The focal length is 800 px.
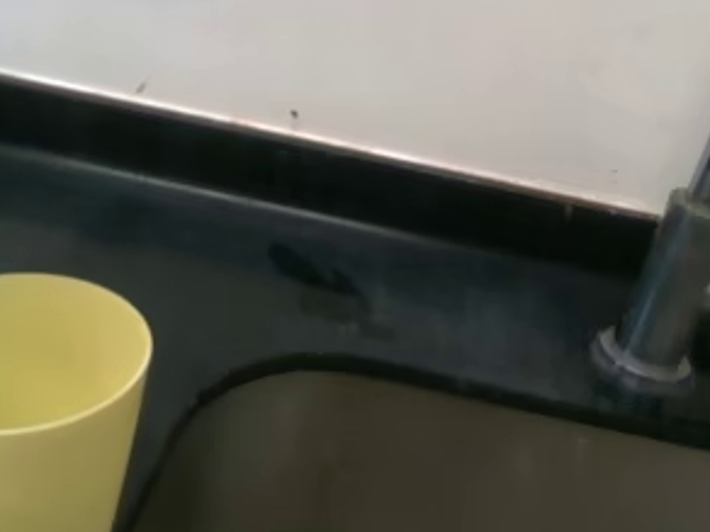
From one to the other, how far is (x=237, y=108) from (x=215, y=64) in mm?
31

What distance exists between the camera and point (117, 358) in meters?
0.262

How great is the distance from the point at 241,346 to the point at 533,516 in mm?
150

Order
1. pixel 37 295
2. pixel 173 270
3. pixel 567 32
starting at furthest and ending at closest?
1. pixel 567 32
2. pixel 173 270
3. pixel 37 295

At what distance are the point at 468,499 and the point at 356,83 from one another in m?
0.268

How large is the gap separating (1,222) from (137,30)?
0.151 metres

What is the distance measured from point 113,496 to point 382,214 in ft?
0.942

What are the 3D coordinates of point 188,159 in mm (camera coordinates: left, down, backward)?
(106, -68, -503)

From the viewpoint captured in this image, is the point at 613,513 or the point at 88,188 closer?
the point at 613,513

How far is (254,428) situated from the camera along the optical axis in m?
0.345

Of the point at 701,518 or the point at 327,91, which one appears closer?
the point at 701,518

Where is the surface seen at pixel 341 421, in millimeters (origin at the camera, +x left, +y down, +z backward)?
(6, 70, -362)

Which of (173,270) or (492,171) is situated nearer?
(173,270)

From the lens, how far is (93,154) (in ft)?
1.664

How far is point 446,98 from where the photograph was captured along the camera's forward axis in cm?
49.4

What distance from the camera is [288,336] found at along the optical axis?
1.278ft

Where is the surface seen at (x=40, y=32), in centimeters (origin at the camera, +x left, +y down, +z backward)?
(20.3, -15.0, -50.1)

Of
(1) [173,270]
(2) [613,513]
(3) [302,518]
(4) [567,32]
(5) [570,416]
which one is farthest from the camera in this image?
(4) [567,32]

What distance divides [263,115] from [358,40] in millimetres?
78

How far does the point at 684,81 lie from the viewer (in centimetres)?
47.5

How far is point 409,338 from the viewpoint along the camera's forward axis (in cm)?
40.8

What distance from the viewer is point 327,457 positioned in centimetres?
34.4

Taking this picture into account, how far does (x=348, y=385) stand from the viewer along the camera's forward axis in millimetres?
381
